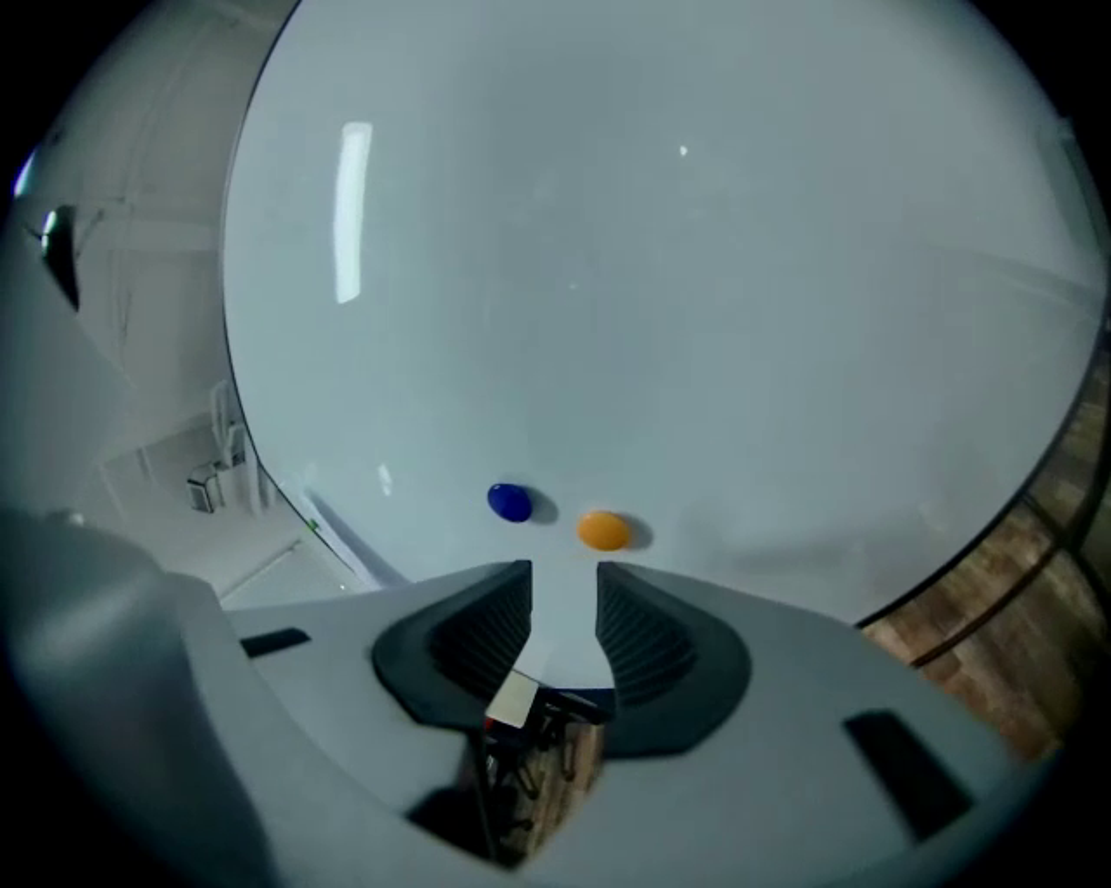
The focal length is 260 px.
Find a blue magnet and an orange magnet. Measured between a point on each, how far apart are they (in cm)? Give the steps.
Blue magnet: pixel (511, 503), depth: about 14.6 cm
Orange magnet: pixel (603, 528), depth: about 14.2 cm
Gap in the image plane: about 5.4 cm
Depth gap = 14.6 - 14.2 = 0.4 cm
Distance = sqrt(gap in the image plane^2 + depth gap^2) = sqrt(5.4^2 + 0.4^2) = 5.4 cm
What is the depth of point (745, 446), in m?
0.10
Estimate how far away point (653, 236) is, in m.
0.07
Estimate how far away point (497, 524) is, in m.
0.18
